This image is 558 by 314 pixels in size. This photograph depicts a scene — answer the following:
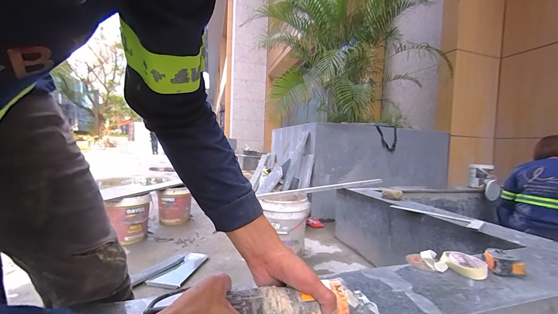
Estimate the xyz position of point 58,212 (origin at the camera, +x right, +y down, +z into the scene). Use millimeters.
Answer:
(-357, 90, 392)

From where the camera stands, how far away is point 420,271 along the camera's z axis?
58.3cm

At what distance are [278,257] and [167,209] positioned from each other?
2.11m

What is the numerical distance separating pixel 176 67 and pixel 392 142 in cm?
269.6

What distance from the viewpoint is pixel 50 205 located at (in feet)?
1.26

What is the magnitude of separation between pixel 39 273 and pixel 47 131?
0.23m

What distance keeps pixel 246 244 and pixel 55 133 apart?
37.5 cm

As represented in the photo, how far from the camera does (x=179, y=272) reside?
4.533ft

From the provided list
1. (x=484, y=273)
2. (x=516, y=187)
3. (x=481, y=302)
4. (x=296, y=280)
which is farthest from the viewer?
(x=516, y=187)

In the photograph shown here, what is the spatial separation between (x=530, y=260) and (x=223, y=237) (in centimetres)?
172.0

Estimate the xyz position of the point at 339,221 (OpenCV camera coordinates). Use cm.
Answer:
(48.5, 51.6, 192.3)

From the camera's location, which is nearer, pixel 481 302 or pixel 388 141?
pixel 481 302

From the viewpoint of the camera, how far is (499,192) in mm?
2043

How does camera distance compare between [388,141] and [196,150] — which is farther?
[388,141]

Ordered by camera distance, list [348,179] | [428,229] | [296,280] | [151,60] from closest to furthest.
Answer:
[151,60] < [296,280] < [428,229] < [348,179]

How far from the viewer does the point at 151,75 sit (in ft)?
0.85

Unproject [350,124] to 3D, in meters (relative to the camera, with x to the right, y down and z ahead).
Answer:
(0.788, -0.351, 2.656)

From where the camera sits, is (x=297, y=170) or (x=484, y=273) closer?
(x=484, y=273)

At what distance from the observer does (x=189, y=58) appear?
0.856 feet

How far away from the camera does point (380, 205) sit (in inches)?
56.43

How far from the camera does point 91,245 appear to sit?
1.353ft

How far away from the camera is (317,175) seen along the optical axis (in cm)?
240.8

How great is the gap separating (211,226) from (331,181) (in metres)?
1.25
